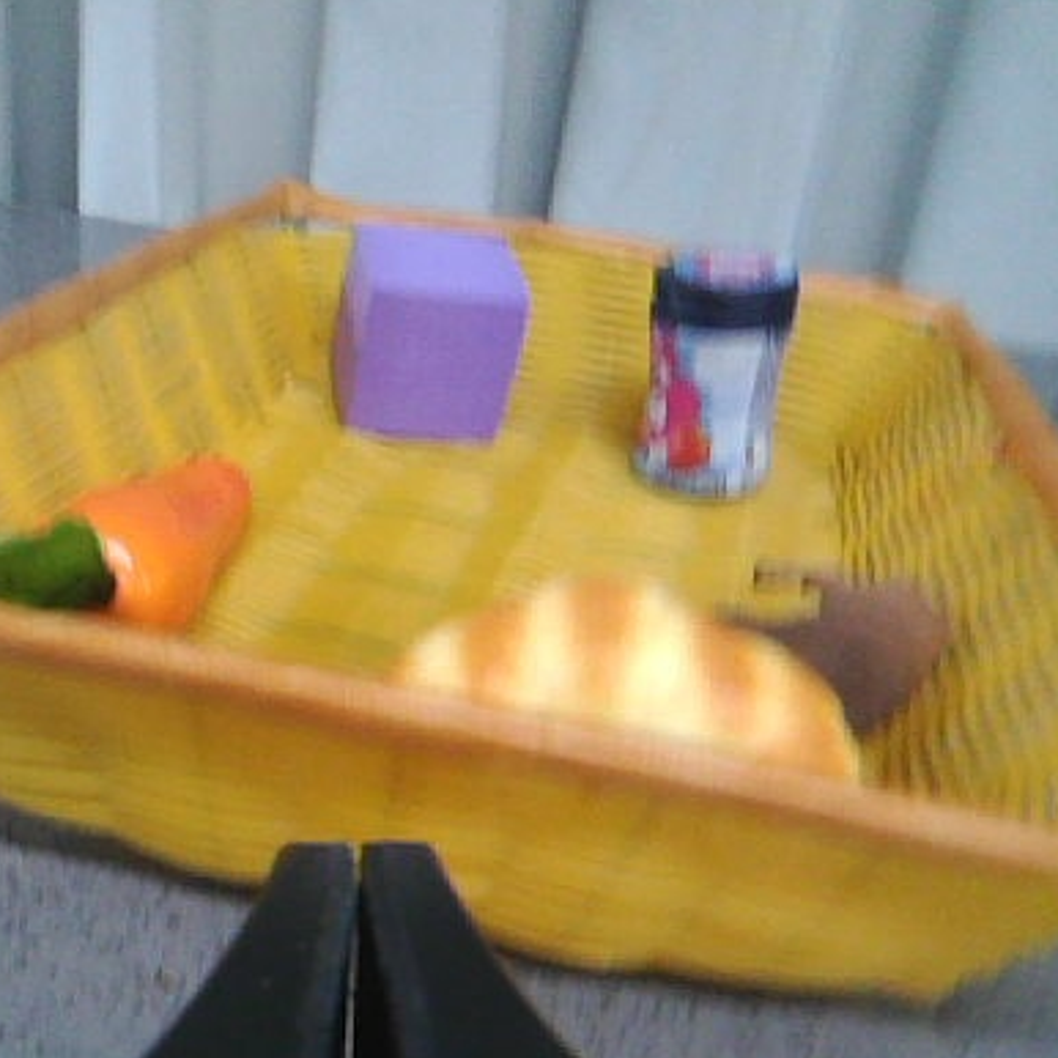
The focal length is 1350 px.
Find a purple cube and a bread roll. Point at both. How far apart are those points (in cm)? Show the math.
Purple cube: pixel (431, 316), depth ≈ 46.8 cm
Bread roll: pixel (601, 650), depth ≈ 28.4 cm
Offset across the image ≈ 11.3 cm
Depth offset = 46.8 - 28.4 = 18.4 cm
Total distance = √(offset across the image² + depth offset²) = √(11.3² + 18.4²) = 21.6 cm
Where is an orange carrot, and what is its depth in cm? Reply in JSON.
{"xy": [171, 527], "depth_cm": 34.4}
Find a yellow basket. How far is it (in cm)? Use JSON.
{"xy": [1053, 788], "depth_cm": 27.5}
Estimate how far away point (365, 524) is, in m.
0.437
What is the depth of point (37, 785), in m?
0.280
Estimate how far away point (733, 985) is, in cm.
27.6
